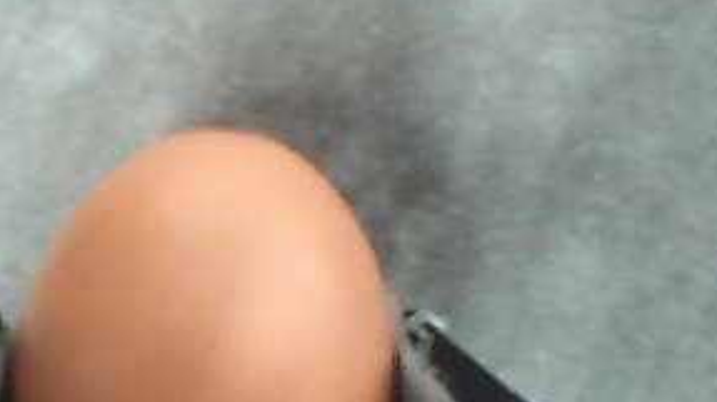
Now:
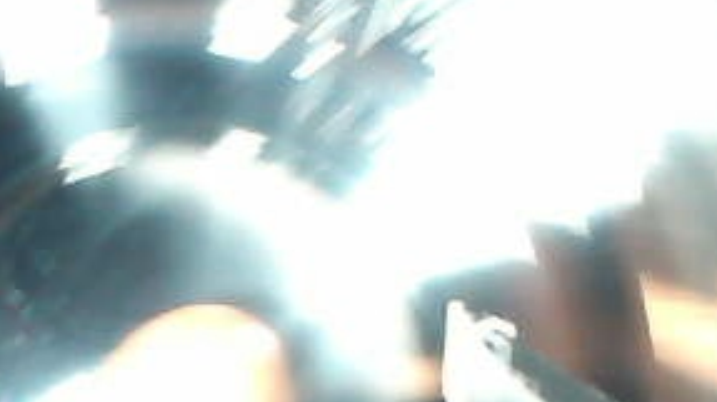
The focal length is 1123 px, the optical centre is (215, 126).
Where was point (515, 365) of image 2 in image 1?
on the gripper
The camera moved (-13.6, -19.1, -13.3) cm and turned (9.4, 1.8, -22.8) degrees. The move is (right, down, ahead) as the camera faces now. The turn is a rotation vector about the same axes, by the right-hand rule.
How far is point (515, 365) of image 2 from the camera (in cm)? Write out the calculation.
In image 1: it moves with the camera, so can't triangulate
Depth: about 11.6 cm
